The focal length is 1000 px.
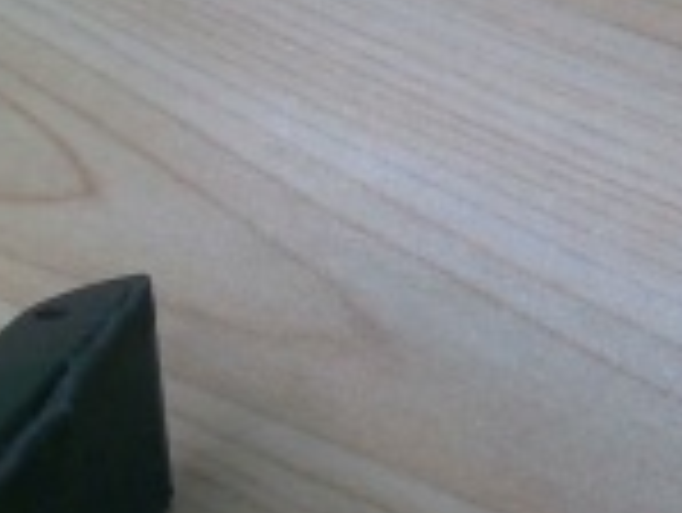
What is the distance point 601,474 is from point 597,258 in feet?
0.08

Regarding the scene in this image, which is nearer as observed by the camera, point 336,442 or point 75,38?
point 336,442

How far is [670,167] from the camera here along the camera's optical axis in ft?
0.38

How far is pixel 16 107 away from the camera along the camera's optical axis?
0.13 metres

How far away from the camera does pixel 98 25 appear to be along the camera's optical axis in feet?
0.45

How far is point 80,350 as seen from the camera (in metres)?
0.08

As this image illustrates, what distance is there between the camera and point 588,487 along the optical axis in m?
0.10

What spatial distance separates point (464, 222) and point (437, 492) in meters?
0.03

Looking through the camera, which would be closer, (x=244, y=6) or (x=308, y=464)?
(x=308, y=464)

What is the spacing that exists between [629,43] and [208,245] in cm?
6.0

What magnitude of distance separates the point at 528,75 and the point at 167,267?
2.00 inches

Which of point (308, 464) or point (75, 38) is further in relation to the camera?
point (75, 38)

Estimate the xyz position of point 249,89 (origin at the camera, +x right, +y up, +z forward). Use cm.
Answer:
(-1.1, 2.1, 12.9)

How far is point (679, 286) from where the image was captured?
110 mm

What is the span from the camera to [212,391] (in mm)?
109

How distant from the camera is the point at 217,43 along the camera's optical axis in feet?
0.44

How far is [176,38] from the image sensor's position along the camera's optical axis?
0.440ft

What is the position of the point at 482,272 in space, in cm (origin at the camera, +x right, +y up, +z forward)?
(1.7, -0.2, 11.3)

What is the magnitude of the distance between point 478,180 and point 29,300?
53 mm

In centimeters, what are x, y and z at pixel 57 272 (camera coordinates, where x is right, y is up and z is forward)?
(-3.2, -0.2, 11.8)
